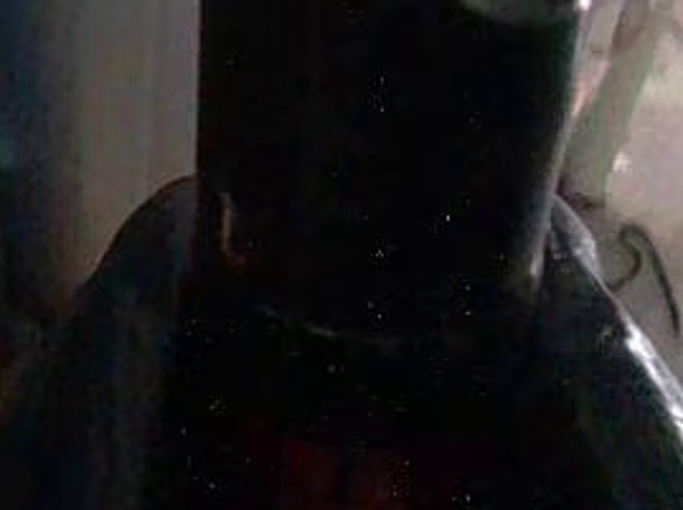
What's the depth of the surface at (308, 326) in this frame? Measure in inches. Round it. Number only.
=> 3
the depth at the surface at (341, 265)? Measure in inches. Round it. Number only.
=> 3
